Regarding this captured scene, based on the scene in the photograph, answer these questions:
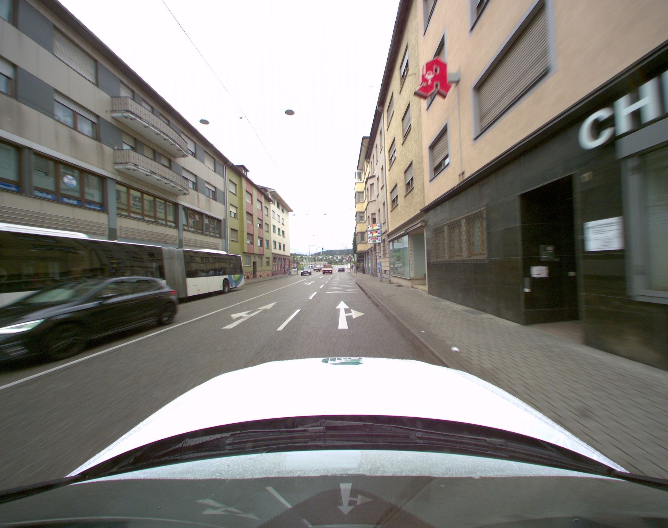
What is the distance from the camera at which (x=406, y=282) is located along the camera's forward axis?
50.4 ft

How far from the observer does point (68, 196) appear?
39.8ft

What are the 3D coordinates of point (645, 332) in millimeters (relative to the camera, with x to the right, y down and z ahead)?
(3955, 884, 3216)

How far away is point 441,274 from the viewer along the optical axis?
32.2 ft

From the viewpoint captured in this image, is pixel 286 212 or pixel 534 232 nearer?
pixel 534 232

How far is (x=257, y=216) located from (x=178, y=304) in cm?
3276

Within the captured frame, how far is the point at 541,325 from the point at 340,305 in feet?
21.3

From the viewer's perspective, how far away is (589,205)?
392cm

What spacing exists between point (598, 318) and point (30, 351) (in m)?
9.51

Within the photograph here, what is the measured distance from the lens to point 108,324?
5228 mm

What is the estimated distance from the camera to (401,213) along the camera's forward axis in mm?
15979

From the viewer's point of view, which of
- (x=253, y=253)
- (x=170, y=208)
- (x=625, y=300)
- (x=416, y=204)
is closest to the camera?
(x=625, y=300)

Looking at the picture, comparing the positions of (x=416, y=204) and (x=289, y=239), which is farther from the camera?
(x=289, y=239)

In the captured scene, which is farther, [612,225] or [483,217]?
[483,217]

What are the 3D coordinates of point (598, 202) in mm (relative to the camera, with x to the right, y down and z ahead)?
(3911, -896, 3770)

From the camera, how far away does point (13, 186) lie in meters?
10.1

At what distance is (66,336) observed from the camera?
4488 millimetres

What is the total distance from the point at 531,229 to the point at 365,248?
3377 centimetres

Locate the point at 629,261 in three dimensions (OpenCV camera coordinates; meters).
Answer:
(3.90, -0.01, 3.35)

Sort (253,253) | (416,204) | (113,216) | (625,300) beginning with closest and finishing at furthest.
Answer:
(625,300) < (416,204) < (113,216) < (253,253)

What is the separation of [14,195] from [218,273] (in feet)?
30.0

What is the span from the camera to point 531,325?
17.8ft

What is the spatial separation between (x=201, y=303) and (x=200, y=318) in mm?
4380
